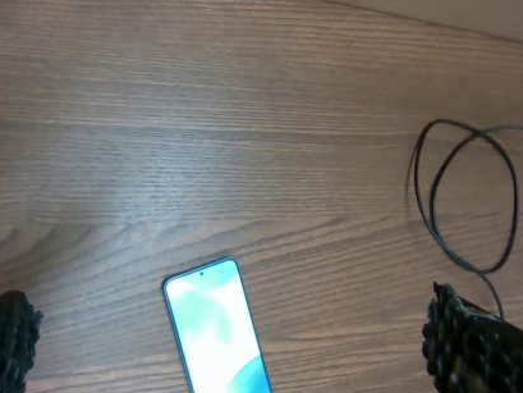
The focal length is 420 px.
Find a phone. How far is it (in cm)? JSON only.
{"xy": [203, 292], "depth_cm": 39.0}
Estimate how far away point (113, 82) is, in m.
0.39
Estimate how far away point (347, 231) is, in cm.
47.4
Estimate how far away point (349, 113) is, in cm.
49.3
